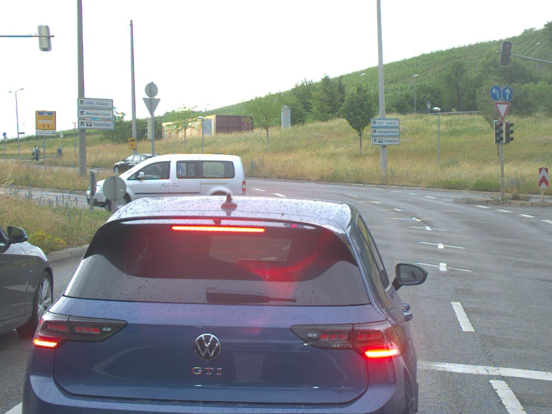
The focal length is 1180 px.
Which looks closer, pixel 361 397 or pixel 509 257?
pixel 361 397

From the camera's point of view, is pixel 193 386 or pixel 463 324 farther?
pixel 463 324

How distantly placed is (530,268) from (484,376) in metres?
11.2

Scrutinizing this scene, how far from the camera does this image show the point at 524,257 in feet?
75.4

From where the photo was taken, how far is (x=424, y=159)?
7833 centimetres

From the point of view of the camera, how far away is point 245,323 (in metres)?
4.74

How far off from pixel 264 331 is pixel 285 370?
177mm

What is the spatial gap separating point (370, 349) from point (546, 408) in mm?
4083

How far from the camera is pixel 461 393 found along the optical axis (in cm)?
890

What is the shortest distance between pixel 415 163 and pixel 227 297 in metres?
73.5

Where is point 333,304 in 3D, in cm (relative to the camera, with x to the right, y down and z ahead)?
(23, 39, 479)

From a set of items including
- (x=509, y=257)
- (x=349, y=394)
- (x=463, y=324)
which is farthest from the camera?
(x=509, y=257)

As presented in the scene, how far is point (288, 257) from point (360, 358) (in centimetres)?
53

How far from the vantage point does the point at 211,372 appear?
469 centimetres

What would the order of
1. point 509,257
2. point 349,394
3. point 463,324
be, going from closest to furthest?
point 349,394 → point 463,324 → point 509,257

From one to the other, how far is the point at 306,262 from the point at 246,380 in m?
0.58

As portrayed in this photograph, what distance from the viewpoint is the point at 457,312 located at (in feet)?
47.5

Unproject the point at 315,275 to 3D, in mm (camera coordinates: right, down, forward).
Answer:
(163, 280, 4883)

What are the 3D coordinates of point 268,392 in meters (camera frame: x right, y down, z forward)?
(-0.03, 0.73, 4.68)

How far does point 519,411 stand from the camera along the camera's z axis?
324 inches

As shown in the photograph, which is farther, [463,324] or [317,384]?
[463,324]

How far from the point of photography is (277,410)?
15.4 ft

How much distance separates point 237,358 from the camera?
471cm
